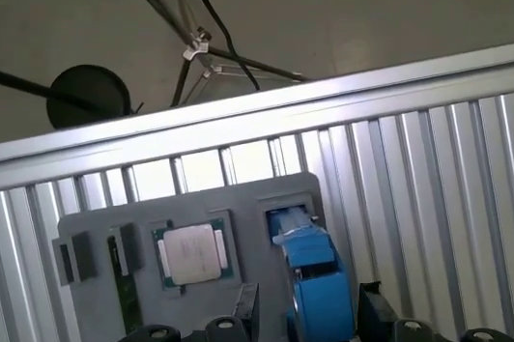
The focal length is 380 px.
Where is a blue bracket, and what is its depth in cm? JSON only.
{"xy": [321, 285], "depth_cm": 14.3}
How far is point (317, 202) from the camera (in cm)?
30.1
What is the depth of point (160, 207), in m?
0.301
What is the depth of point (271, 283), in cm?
29.8
